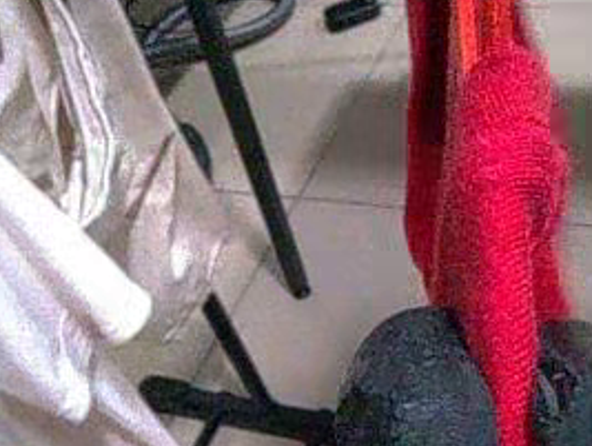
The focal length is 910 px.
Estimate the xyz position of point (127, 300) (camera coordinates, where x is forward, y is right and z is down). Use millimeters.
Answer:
(509, -92, 44)

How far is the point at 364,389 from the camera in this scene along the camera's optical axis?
0.073 m

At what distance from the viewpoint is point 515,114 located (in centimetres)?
8.2

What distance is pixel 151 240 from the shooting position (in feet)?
2.463

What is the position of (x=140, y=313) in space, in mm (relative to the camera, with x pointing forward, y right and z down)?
(514, -85, 52)

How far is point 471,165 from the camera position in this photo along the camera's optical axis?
0.269 feet

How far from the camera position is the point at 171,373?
47.87 inches

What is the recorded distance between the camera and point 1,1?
60.5cm

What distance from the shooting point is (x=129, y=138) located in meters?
0.695

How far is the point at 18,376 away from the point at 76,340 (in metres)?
0.035

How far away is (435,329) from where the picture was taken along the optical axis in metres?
0.078

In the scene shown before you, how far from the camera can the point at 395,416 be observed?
6.7 centimetres

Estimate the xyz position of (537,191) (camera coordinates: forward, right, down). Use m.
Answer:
(0.080, 0.022, -0.003)
